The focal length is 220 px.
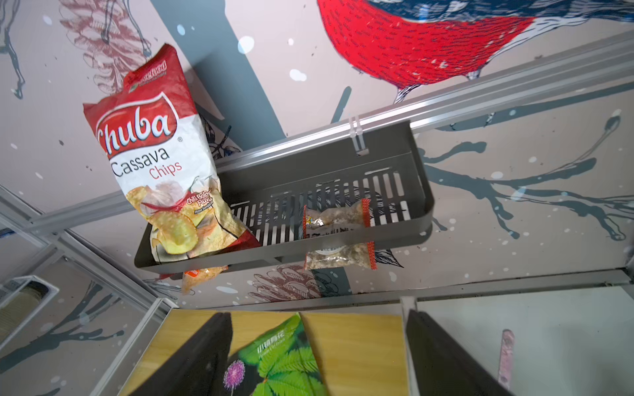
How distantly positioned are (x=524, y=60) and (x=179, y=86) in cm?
42.8

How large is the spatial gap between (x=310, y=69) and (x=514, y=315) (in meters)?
0.567

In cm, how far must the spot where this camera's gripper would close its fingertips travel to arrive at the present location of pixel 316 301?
56.4

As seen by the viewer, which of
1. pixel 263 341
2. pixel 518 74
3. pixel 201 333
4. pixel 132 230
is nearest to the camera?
pixel 201 333

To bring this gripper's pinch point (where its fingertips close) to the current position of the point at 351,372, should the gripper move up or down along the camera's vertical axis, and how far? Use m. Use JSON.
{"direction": "down", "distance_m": 0.077}

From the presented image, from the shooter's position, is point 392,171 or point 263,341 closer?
point 263,341

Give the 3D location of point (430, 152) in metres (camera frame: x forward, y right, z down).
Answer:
(0.375, 0.189, -0.067)

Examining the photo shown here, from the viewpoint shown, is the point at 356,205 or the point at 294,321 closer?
the point at 294,321

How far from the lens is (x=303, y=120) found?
35.8cm

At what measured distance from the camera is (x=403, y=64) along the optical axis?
0.297 m

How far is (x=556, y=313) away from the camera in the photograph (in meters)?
0.417

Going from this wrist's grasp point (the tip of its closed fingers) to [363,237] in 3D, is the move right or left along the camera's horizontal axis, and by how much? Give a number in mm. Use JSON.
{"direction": "right", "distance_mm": 47}

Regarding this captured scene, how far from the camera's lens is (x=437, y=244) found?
50.1 cm

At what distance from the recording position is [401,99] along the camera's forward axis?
32.5 cm

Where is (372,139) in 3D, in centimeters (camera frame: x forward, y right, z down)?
(28.9, 7.0, -6.9)

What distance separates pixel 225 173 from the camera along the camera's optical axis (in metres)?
0.334

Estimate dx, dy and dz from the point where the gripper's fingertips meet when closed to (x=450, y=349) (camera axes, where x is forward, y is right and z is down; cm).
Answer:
(-2.6, 4.1, -0.6)

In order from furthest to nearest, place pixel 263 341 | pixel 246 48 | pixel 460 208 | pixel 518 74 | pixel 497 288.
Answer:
pixel 497 288, pixel 460 208, pixel 246 48, pixel 518 74, pixel 263 341

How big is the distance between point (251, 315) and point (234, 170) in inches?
7.41

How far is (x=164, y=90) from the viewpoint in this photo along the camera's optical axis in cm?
26.2

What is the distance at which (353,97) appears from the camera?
0.330m

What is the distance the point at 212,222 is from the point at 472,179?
0.435m

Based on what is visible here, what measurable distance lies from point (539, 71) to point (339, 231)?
10.53 inches

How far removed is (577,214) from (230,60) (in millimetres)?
658

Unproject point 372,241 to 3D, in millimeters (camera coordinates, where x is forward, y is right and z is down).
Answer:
(255, 62, 49)

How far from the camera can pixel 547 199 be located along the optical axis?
41.0cm
